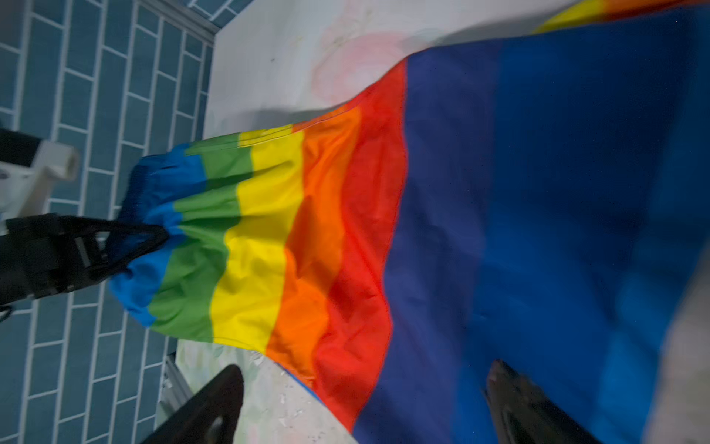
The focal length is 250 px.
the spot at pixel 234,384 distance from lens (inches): 3.4
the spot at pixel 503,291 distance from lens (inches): 6.0
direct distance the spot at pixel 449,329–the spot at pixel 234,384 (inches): 5.2
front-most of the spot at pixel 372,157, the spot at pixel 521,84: spot at pixel 521,84
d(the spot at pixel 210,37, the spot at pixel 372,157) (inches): 23.9
